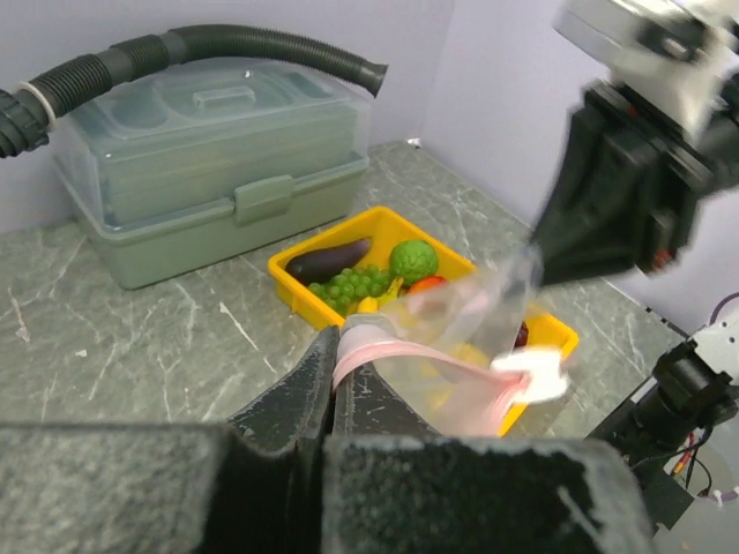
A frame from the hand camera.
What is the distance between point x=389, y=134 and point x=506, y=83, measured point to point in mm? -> approx. 271mm
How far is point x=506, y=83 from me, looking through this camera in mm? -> approx. 979mm
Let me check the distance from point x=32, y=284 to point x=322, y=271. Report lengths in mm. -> approx. 384mm
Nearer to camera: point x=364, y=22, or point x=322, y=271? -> point x=322, y=271
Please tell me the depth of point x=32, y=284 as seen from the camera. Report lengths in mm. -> approx. 649mm
